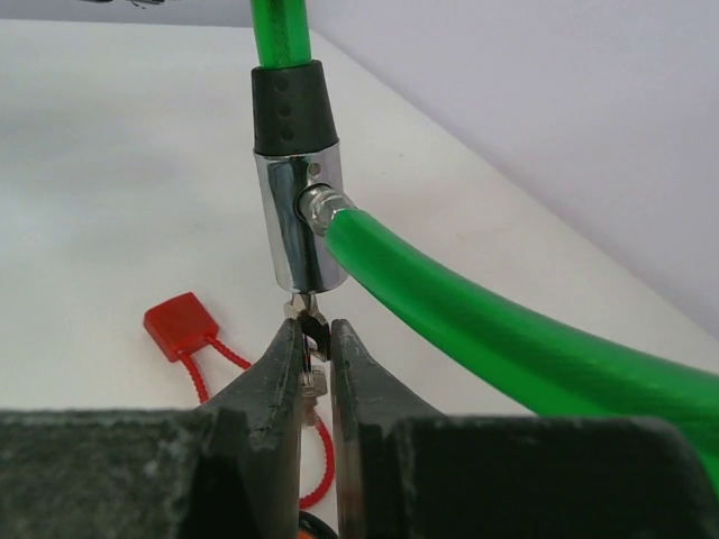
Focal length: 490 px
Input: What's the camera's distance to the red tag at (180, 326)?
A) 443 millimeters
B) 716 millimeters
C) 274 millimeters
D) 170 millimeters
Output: C) 274 millimeters
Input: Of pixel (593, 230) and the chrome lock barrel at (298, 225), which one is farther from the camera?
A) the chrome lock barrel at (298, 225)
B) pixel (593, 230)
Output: B) pixel (593, 230)
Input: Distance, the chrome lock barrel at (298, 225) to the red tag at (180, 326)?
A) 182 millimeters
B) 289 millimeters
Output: A) 182 millimeters
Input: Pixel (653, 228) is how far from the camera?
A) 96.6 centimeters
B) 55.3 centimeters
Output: B) 55.3 centimeters
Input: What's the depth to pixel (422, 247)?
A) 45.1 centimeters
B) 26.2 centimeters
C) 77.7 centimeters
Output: A) 45.1 centimeters
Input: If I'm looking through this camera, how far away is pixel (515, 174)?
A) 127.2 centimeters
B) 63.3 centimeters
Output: B) 63.3 centimeters
